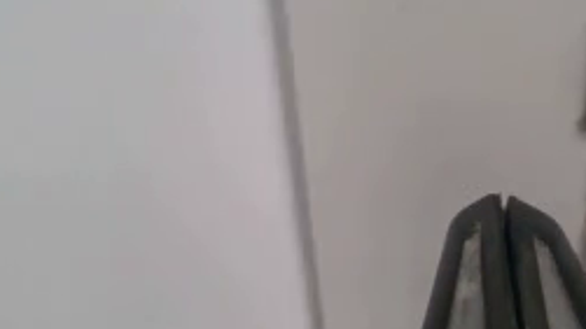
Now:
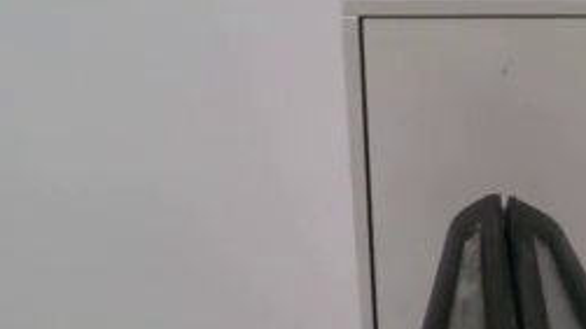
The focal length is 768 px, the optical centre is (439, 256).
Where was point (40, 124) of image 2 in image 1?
out of view
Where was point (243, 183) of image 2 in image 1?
[185, 148]
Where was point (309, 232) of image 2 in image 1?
[250, 193]
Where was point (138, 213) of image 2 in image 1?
[85, 182]
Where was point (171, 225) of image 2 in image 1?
[118, 193]
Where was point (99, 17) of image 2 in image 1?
out of view
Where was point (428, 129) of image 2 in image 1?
[341, 62]
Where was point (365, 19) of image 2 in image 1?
out of view
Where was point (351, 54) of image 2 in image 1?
out of view
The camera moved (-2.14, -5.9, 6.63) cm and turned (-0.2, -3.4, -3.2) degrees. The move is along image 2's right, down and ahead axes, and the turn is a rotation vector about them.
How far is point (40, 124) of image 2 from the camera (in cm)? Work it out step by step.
Same point in image 1: out of view, so can't triangulate
Estimated depth: about 73.1 cm
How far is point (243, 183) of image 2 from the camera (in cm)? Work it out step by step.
Same point in image 1: (185, 148)
Lens distortion: small
Corrected for the turn = (185, 148) rotated by (0.2, 3.4, 3.2) degrees = (241, 135)
Disparity in y = 135 - 183 = -48 px
Pixels from centre = 135 - 256 = -121 px
Depth = (focal length * move down - pixels from centre * move ahead) / disparity = (768 * (-5.9) - (-121) * 6.63) / (-48) = (-4531.2 - (-802.23)) / (-48) = -3728.97 / (-48) = 77.7 cm
